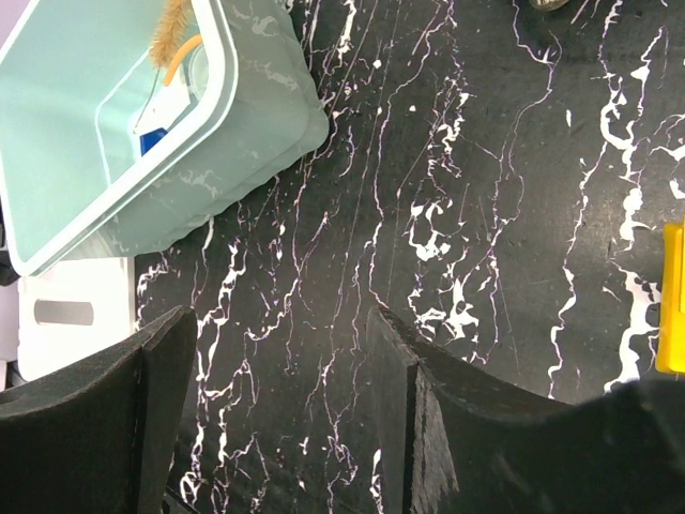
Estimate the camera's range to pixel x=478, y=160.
approx. 316 millimetres
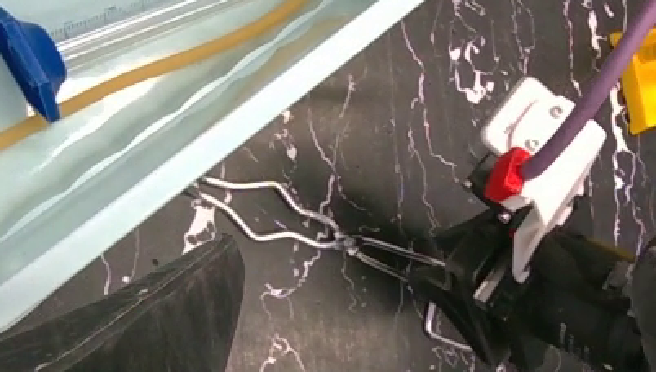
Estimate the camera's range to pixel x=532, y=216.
approx. 292 millimetres
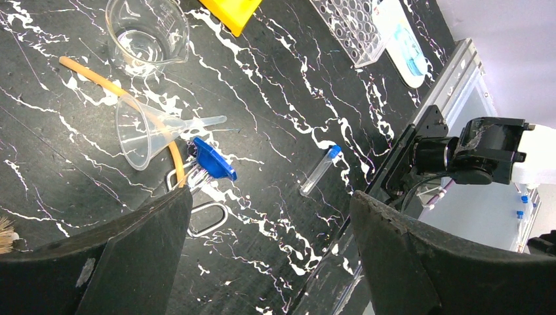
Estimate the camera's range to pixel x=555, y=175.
approx. 333 millimetres
